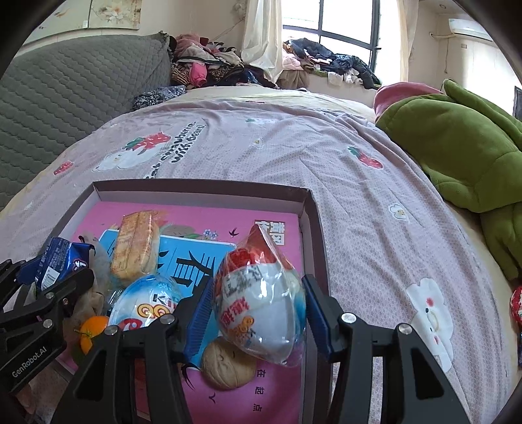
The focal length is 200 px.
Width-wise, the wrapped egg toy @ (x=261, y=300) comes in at 0.05 m.
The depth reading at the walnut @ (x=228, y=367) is 0.09 m.
